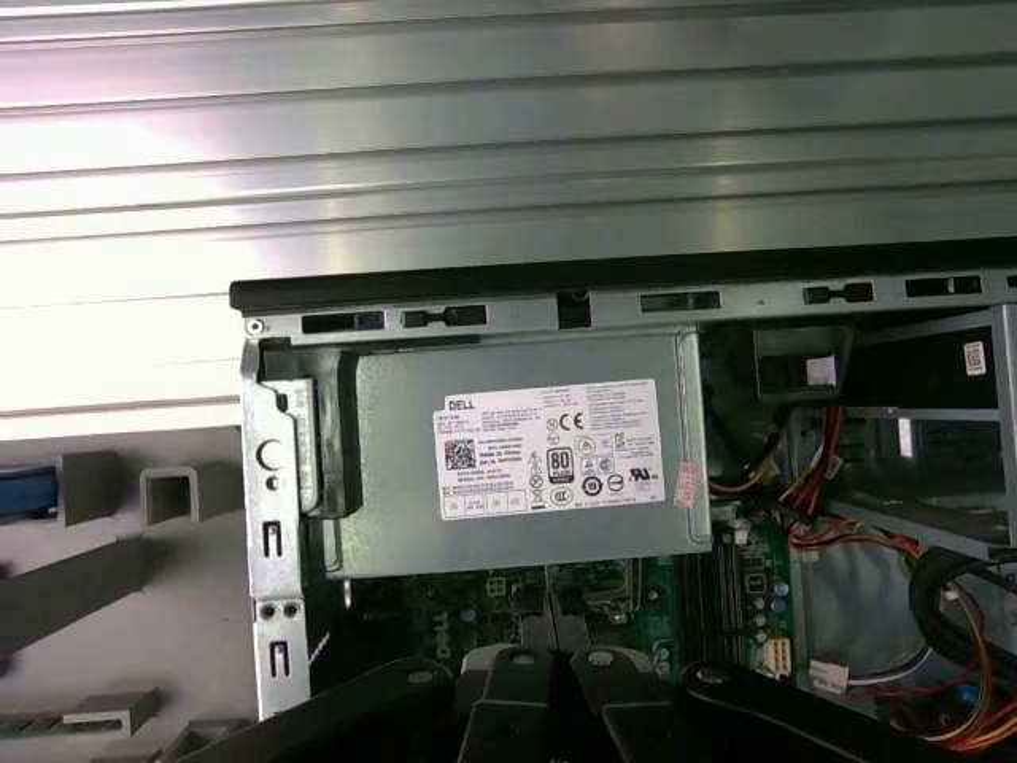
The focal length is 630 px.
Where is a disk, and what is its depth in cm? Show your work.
Position in the image: (29, 491)
Edges: (25, 470), (31, 519)
Size in pixels = √((31 − 25)² + (519 − 470)²) = 49 px
Actual size ≈ 2.5 cm
Distance = focal length × actual size ÷ size in pixels = 630 × 2.5 ÷ 49 = 32.1 cm
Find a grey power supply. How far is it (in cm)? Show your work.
Position in the image: (509, 461)
Edges: (361, 465), (703, 441)
Size in pixels = √((703 − 361)² + (465 − 441)²) = 343 px
Actual size ≈ 11.7 cm
Distance = focal length × actual size ÷ size in pixels = 630 × 11.7 ÷ 343 = 21.5 cm
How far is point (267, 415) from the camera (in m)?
0.198
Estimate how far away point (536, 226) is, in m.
0.374
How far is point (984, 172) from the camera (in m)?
0.382
